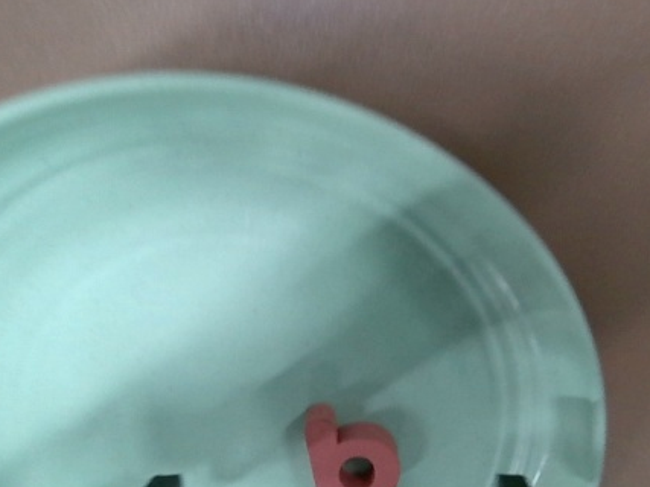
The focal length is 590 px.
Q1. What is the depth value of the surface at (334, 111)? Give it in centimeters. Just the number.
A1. 12.1

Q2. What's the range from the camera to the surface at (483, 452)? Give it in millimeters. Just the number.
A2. 165

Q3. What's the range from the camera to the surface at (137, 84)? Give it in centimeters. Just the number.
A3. 11.8

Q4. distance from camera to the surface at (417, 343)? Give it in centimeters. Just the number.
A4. 15.7

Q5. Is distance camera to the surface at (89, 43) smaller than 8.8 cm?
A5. No.

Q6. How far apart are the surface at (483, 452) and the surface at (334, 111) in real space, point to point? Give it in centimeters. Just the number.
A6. 10.7

